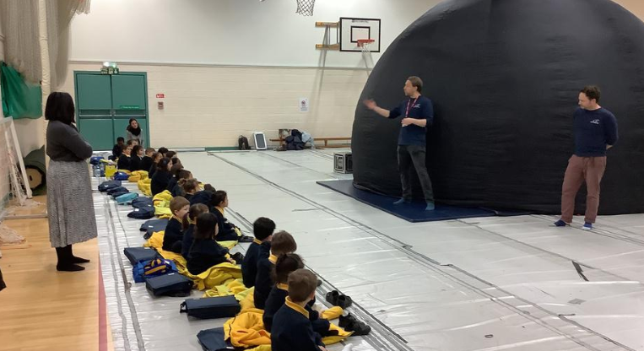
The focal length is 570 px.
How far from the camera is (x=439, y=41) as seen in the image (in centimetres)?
851

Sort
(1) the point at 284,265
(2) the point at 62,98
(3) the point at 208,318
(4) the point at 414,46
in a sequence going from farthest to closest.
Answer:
(4) the point at 414,46 > (2) the point at 62,98 > (3) the point at 208,318 > (1) the point at 284,265

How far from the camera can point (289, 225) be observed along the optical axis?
24.1ft

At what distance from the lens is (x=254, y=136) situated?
18429mm

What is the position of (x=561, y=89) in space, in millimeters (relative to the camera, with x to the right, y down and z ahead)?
(3255, -1163, 7688)

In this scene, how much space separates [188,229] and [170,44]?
13.0m

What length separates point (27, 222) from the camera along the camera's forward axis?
7.97m

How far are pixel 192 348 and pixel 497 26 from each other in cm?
644

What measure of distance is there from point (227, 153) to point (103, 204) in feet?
27.7

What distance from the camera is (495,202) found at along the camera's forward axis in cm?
791

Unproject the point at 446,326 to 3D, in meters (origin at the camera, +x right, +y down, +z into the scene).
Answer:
(0.91, 1.12, 4.17)

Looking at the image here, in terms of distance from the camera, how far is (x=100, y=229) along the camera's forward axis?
733 centimetres

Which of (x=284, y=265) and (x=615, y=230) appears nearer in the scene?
(x=284, y=265)

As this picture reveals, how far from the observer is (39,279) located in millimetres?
5431

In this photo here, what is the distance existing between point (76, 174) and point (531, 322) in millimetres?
4223

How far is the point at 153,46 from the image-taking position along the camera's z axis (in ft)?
56.3

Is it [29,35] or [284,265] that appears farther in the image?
[29,35]

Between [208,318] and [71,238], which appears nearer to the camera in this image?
[208,318]

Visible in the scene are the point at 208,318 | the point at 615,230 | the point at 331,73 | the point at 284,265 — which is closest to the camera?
the point at 284,265

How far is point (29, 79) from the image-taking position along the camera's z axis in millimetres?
10309

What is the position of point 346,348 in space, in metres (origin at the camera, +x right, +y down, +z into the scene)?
(0.16, 1.15, 3.75)

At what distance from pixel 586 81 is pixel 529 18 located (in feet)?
4.01

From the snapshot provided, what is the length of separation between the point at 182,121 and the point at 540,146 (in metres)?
12.6
